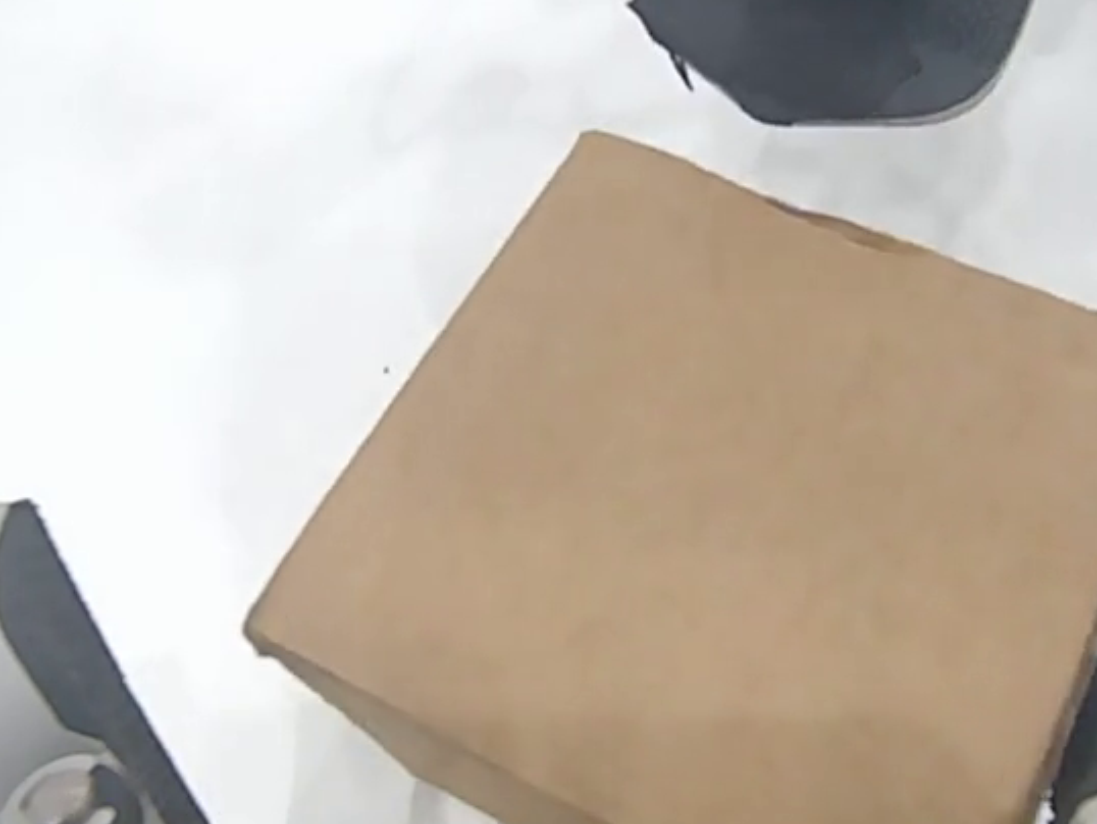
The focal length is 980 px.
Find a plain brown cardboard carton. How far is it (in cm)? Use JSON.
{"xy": [726, 553], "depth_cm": 10.1}
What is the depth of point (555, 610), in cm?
10.0
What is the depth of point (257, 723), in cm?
18.1
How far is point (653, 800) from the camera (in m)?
0.090
